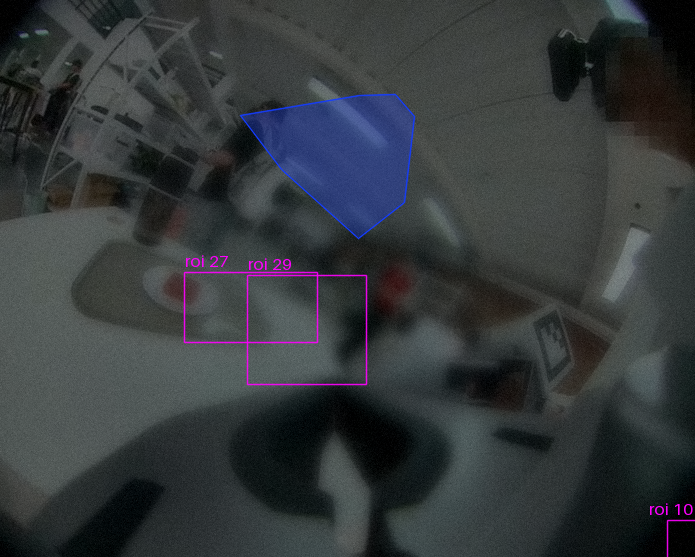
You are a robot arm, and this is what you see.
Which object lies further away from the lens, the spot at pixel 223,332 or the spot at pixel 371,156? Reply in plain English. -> The spot at pixel 371,156 is the farther one.
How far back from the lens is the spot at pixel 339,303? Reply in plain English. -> Somewhere near 4.00 metres.
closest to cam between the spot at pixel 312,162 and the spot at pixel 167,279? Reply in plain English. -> the spot at pixel 167,279
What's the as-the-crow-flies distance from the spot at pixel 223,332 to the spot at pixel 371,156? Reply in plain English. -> roughly 3.62 metres
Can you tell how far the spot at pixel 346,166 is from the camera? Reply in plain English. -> It's roughly 3.45 metres from the lens.
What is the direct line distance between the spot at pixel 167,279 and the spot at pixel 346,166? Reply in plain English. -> 3.97 metres or so.
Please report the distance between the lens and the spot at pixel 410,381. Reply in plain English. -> Maybe 0.12 metres.
